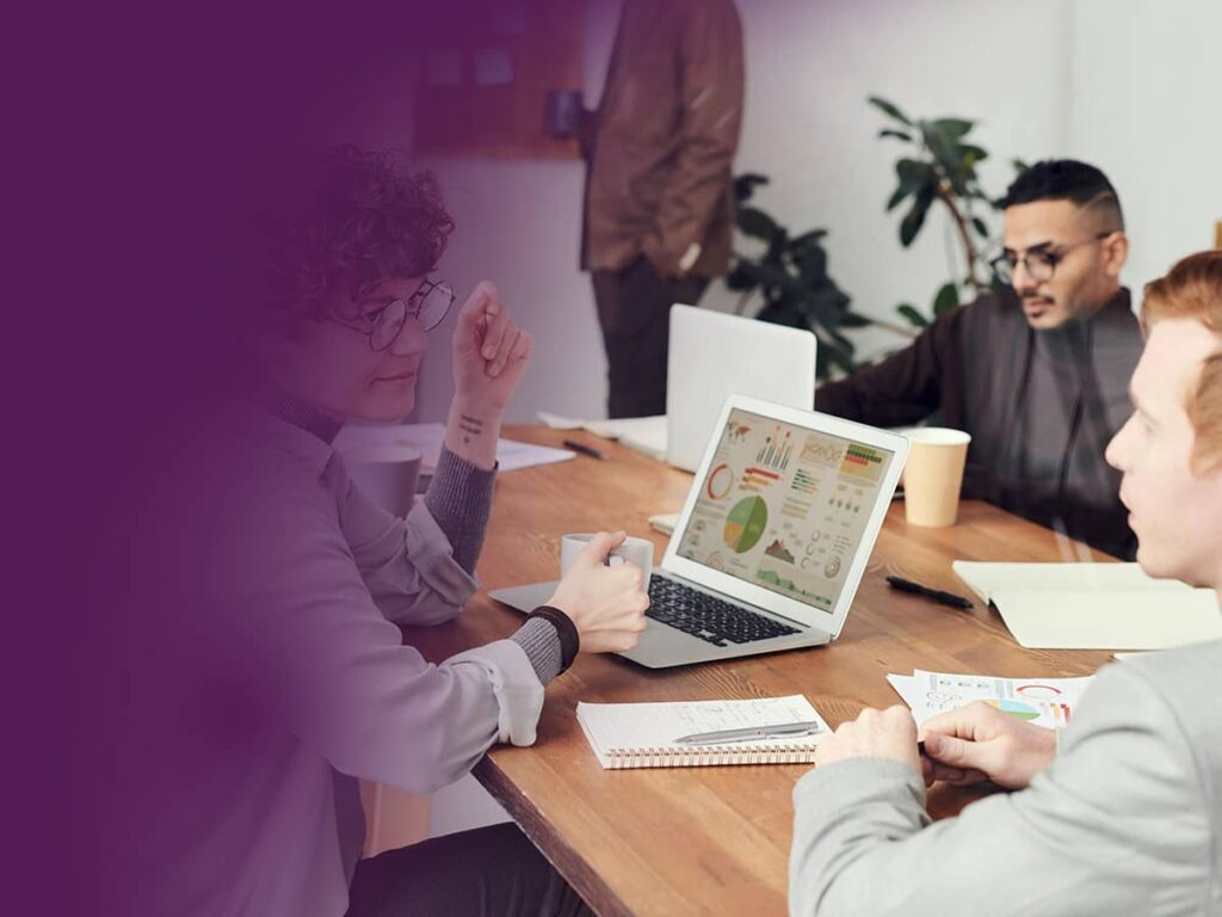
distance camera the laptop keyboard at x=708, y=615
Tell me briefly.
Somewhere near 227 cm.
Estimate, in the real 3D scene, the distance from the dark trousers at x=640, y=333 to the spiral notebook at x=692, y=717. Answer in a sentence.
It's about 255 cm.
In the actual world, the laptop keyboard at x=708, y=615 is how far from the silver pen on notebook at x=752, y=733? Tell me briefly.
Straight line: 32 cm.
